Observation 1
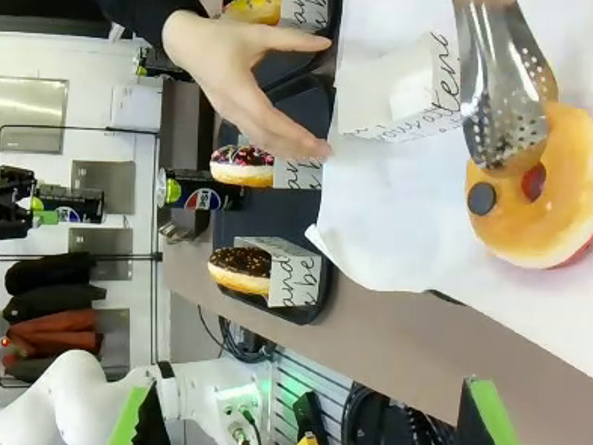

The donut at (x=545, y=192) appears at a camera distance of 27 centimeters.
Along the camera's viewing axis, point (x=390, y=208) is 42 centimeters out.
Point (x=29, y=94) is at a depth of 330 centimeters.
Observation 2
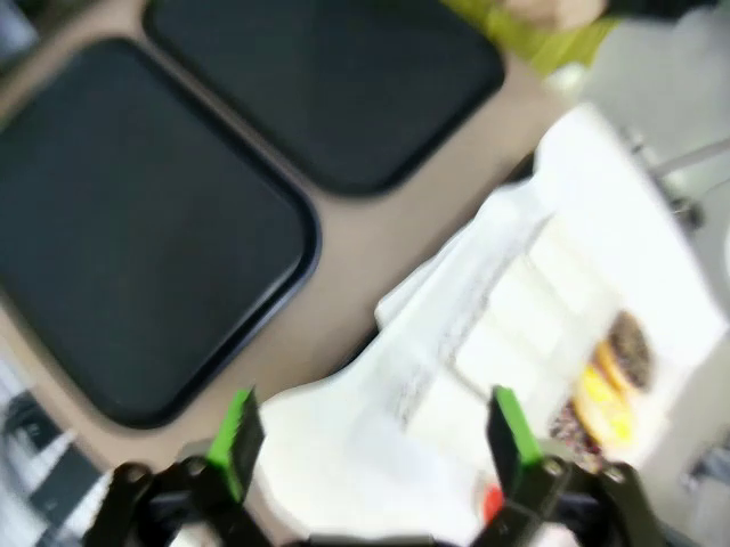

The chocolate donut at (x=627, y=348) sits 33 centimeters from the camera.
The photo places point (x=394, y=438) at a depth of 33 centimeters.
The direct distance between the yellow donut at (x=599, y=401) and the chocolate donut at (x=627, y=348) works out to 7 centimeters.
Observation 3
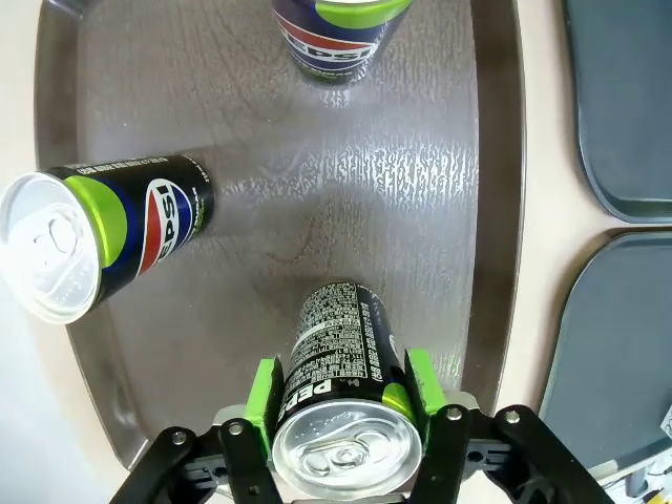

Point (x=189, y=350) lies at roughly 24 centimeters from the camera.
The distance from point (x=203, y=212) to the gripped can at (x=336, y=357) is 10 centimeters.
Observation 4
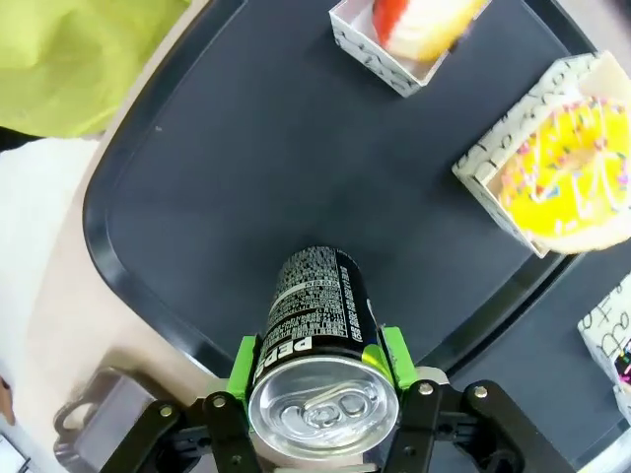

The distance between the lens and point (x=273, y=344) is 13 centimeters.
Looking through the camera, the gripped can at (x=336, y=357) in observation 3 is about 14 centimeters away.
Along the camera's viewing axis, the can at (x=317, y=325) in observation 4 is 13 centimeters out.
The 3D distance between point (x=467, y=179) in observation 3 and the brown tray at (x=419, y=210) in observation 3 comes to 3 centimeters.
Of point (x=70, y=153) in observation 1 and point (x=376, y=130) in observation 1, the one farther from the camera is point (x=70, y=153) in observation 1.
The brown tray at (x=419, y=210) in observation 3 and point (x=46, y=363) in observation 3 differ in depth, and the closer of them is the brown tray at (x=419, y=210) in observation 3.
